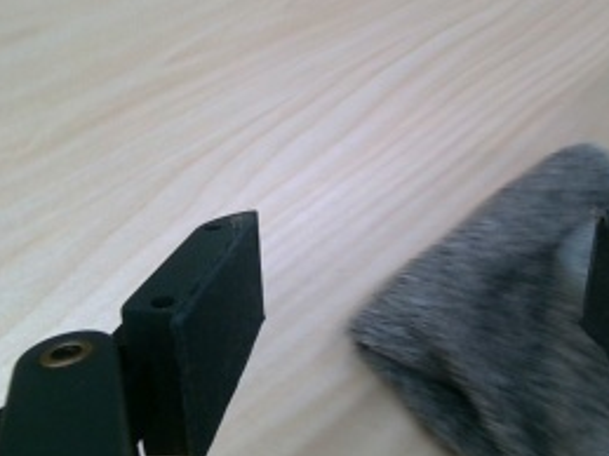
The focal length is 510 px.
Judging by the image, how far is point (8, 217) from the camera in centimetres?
21.5

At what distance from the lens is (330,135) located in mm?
238

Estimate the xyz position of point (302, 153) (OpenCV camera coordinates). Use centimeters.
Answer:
(0.0, -3.3, 23.2)

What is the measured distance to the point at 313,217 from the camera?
0.705 ft

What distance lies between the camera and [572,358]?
6.52 inches

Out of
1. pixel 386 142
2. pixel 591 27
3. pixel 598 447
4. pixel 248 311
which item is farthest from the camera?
pixel 591 27

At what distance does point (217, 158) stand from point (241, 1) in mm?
111

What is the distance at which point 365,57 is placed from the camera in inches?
10.48

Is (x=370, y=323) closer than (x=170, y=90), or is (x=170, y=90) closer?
(x=370, y=323)

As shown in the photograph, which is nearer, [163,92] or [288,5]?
[163,92]

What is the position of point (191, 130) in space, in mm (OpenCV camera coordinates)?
(-50, -44, 238)

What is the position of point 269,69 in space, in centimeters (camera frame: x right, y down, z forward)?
(-1.7, -8.0, 26.0)

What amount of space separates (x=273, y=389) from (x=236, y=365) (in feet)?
0.299

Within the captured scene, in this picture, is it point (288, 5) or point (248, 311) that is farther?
point (288, 5)

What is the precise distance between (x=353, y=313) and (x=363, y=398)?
0.031m

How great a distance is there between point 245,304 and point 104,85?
192 millimetres

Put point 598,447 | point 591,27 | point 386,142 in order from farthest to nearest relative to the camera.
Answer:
1. point 591,27
2. point 386,142
3. point 598,447

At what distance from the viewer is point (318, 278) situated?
20.0cm

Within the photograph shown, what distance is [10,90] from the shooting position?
24.9cm

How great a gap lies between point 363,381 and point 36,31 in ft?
0.763

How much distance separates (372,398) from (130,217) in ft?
0.387

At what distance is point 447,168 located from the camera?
0.749ft

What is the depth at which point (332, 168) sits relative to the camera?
228 millimetres
